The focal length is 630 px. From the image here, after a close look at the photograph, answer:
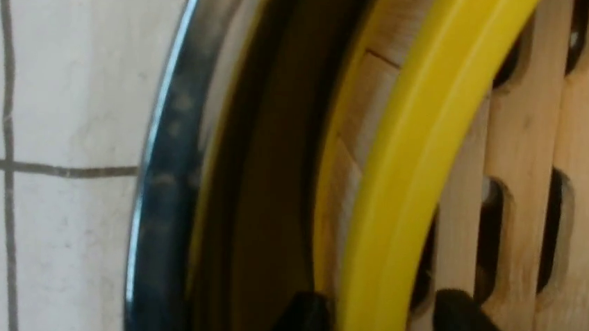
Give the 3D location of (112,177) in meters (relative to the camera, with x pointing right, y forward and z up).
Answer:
(-0.042, 0.154, -0.003)

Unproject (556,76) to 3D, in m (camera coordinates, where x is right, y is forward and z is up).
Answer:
(0.055, 0.127, 0.019)

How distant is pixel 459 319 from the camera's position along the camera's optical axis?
9.8 cm

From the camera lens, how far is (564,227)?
0.442 ft

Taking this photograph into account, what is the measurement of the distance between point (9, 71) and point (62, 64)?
11mm

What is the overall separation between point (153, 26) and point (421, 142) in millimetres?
81

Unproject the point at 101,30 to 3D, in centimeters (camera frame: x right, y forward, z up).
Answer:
(-4.2, 14.6, 3.0)

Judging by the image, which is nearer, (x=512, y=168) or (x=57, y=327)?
(x=512, y=168)

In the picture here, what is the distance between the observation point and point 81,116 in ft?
0.493

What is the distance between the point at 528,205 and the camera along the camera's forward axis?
132mm

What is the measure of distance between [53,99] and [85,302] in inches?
1.90

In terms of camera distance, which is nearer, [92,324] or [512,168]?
[512,168]

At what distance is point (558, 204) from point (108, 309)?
0.354ft

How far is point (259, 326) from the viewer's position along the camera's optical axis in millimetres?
126

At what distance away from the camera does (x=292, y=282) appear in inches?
5.06

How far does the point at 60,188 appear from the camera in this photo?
0.504 feet

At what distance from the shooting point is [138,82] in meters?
0.150

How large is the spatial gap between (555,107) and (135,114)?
0.309ft

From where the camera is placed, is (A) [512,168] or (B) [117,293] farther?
(B) [117,293]

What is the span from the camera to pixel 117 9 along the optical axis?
145mm

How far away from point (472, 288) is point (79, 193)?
9.3 cm
